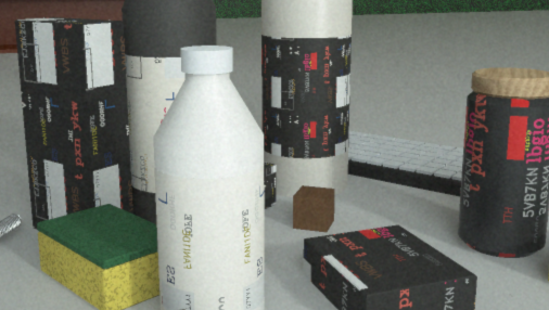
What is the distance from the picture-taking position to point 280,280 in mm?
474

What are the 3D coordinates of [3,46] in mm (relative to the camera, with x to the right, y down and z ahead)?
(-805, -324, 1940)

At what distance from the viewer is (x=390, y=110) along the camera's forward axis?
1.06m

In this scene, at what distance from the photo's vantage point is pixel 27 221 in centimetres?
58.4

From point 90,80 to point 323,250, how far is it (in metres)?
0.21

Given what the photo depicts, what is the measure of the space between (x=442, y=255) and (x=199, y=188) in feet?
0.59

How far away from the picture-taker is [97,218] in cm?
48.5

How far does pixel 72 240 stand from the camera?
44.5 cm

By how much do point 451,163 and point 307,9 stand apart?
0.776 ft

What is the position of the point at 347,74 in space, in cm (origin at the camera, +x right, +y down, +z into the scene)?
(7.1, -7.8, 63.9)

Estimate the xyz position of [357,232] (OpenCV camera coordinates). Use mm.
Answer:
(60, 56, 486)

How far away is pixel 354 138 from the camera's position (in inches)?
31.90

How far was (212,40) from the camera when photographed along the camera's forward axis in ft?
1.73

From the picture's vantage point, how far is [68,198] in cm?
52.7

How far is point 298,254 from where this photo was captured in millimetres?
518
